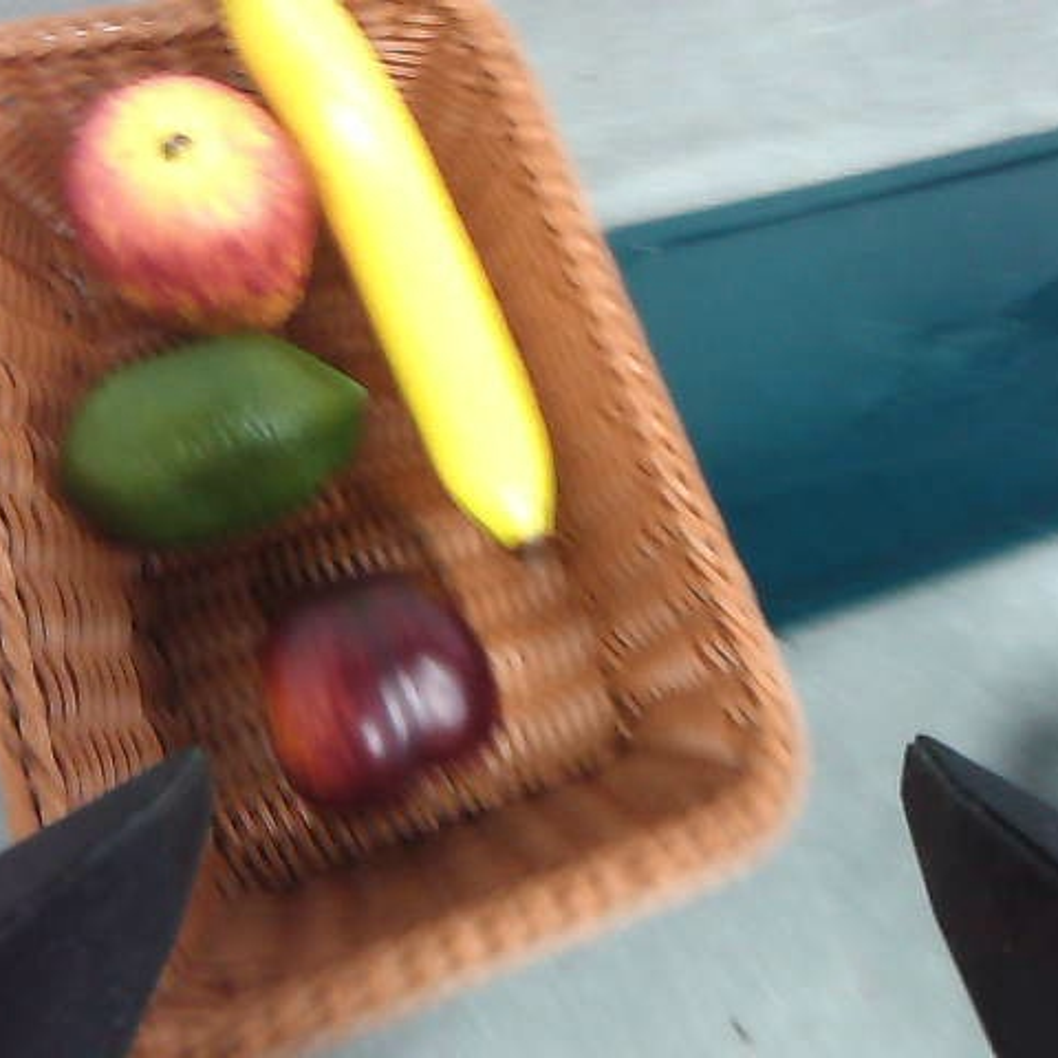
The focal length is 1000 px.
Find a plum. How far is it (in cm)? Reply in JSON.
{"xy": [373, 686], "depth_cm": 25.5}
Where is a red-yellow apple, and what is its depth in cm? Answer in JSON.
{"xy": [188, 197], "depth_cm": 27.8}
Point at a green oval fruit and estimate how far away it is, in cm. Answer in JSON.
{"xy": [210, 437], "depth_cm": 27.4}
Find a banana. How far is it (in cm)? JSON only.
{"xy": [406, 245], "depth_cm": 31.1}
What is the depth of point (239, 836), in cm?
29.2
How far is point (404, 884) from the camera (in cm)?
27.3
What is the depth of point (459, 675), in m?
0.265
